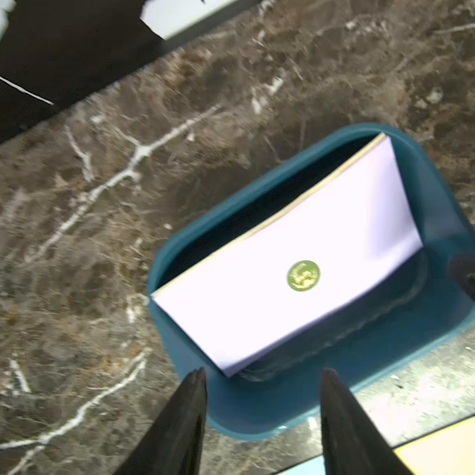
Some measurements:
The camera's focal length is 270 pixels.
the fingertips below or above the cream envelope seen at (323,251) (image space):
below
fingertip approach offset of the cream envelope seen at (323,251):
0.13 metres
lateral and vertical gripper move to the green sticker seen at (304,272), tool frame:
0.04 metres to the right, 0.05 metres down
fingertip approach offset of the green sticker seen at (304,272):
0.13 metres
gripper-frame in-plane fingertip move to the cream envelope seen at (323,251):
0.06 metres to the right, 0.03 metres down
